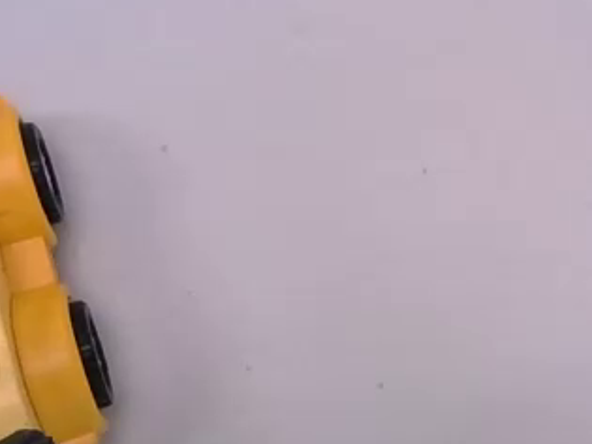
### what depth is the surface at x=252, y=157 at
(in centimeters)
I'd say 22.2cm.

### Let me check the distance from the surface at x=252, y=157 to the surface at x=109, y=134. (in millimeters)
My estimate is 40mm.

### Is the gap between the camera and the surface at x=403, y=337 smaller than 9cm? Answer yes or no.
no

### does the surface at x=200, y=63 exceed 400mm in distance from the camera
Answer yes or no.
no

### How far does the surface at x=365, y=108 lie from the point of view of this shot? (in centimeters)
I'd estimate 23.1cm.

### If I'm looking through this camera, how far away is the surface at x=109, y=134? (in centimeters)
21.8cm, roughly.

